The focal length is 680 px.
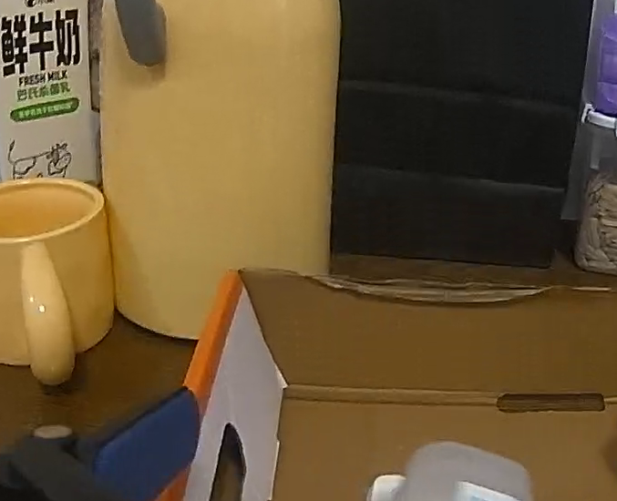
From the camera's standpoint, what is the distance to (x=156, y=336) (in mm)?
390

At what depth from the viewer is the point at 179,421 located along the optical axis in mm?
130

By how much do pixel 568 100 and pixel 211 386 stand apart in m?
0.331

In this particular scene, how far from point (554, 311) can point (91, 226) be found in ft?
0.792

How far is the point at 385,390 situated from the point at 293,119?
14.7 centimetres

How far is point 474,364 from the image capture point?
0.327m

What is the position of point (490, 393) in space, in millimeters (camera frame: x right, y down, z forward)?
(91, 74, 333)

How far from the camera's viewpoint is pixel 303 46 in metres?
0.342

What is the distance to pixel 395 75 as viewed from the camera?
46.0 centimetres

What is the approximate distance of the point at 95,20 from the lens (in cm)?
44.2

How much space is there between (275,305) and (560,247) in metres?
0.291

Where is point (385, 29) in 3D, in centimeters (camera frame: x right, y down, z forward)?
(5.1, -15.2, 45.0)

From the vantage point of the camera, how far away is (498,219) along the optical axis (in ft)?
1.575

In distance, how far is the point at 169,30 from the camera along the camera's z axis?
311 millimetres

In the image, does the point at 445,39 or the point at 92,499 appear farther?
the point at 445,39

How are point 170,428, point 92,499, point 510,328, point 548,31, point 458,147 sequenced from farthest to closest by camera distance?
point 458,147
point 548,31
point 510,328
point 170,428
point 92,499

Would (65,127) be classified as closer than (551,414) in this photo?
No

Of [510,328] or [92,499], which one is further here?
[510,328]

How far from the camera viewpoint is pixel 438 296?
12.23 inches

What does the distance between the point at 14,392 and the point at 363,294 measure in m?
0.191

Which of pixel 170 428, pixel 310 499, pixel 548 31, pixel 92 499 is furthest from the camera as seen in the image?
pixel 548 31

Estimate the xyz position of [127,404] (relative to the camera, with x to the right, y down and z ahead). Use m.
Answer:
(-0.093, 0.077, 0.329)

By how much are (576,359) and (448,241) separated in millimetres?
185
